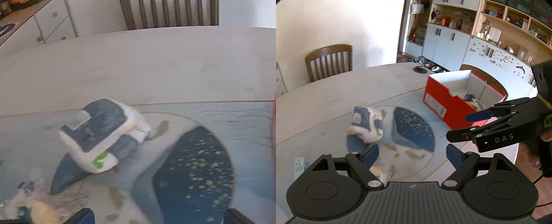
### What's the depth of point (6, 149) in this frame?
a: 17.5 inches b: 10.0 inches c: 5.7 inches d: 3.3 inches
a

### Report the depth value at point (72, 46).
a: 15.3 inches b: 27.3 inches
b

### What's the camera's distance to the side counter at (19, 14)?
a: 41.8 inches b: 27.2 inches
a

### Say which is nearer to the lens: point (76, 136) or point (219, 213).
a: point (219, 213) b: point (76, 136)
a

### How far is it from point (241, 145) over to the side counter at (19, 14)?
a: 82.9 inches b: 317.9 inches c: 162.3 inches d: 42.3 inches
d

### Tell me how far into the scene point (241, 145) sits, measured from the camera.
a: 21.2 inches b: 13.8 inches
b

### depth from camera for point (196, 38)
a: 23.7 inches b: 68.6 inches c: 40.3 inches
a

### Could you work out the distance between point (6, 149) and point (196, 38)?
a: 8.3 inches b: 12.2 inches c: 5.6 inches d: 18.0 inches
d

